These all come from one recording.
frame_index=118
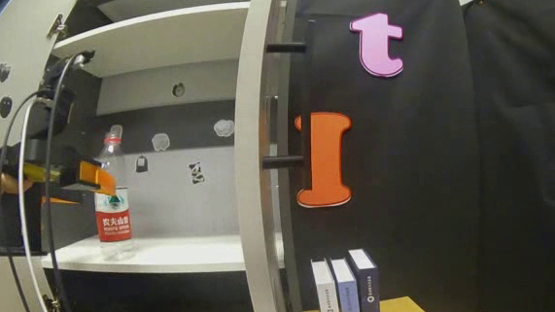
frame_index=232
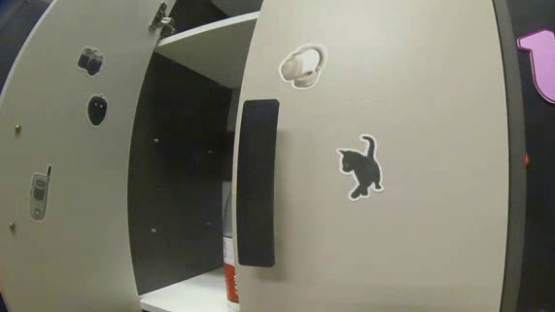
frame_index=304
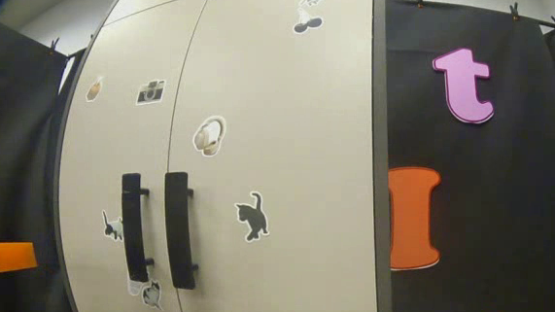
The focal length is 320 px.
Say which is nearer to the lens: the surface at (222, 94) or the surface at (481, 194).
surface at (222, 94)
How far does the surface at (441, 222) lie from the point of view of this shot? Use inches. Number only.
29.8
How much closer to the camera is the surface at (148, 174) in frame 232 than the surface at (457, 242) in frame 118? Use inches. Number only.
15.3
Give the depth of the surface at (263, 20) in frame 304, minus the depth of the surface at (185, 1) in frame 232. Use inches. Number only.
-4.3
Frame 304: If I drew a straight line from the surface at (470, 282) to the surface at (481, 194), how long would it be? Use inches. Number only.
12.1
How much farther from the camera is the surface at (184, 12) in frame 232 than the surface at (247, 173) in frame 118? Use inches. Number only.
13.0
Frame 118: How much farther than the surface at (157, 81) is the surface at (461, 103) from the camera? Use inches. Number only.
7.1
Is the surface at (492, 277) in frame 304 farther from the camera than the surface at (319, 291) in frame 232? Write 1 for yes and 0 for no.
1
